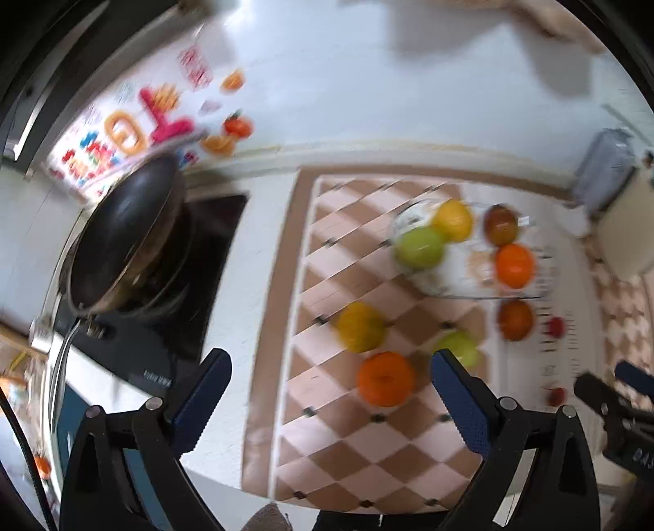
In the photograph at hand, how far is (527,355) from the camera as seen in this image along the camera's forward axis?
10.21 inches

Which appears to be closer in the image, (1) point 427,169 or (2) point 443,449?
(2) point 443,449

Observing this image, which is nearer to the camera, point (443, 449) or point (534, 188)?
point (443, 449)

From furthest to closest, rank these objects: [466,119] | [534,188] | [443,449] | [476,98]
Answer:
[534,188] → [466,119] → [476,98] → [443,449]

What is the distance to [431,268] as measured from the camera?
0.33 metres

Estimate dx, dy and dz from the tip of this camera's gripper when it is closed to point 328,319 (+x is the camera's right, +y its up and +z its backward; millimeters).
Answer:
(-1, -21, -200)

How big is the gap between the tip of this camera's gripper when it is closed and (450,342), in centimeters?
18.5

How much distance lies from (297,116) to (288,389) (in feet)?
1.42

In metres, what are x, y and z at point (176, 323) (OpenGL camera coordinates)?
(-0.255, -0.076, -0.356)

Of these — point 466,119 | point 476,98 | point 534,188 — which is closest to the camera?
point 476,98

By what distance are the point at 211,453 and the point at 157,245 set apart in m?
0.30

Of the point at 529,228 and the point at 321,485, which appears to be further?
the point at 529,228

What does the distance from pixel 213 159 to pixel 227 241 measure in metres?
0.21

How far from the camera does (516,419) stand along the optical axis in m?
0.05

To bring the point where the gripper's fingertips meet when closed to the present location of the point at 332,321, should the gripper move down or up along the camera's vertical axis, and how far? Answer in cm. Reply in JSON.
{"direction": "down", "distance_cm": 2.3}

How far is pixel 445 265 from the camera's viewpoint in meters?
0.33

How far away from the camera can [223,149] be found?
44.0cm

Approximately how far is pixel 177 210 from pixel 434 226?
14.26 inches

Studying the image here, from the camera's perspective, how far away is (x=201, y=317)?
14.01 inches

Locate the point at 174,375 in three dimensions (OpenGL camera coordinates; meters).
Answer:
(-0.244, -0.154, -0.319)

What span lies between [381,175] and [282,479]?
1.679ft

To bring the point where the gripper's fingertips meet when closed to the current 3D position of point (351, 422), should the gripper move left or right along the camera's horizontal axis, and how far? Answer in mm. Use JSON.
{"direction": "right", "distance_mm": 27}

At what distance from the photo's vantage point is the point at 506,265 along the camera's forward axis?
271 millimetres

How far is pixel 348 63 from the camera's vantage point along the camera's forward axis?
0.27 metres

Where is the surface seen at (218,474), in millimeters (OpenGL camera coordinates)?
(-159, -281, -250)

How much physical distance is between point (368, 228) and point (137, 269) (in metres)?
0.34

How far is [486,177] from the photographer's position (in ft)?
1.32
